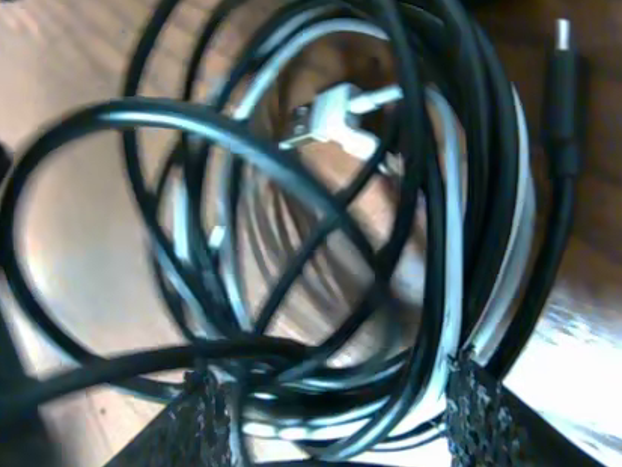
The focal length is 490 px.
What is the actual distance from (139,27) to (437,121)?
0.178 meters

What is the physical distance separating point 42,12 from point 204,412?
1.083 ft

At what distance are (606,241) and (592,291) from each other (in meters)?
0.011

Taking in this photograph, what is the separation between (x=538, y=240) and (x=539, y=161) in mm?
18

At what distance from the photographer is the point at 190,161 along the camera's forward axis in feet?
0.500

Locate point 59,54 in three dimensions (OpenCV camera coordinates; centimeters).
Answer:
(-15.8, -11.2, 30.8)

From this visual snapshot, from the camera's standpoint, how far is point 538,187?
11.0cm

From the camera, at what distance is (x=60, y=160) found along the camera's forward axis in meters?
0.333

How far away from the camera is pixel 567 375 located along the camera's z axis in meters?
0.111

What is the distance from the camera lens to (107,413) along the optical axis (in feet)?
1.103

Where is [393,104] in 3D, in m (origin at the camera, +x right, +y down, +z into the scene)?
(0.022, -0.034, 0.130)

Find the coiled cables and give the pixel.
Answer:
[342,187]

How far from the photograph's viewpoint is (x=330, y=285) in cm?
15.8

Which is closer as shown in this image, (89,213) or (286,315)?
(286,315)

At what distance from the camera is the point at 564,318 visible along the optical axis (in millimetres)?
110

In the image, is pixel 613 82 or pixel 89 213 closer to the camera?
pixel 613 82

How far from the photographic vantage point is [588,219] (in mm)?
103

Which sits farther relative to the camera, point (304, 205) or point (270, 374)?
point (304, 205)
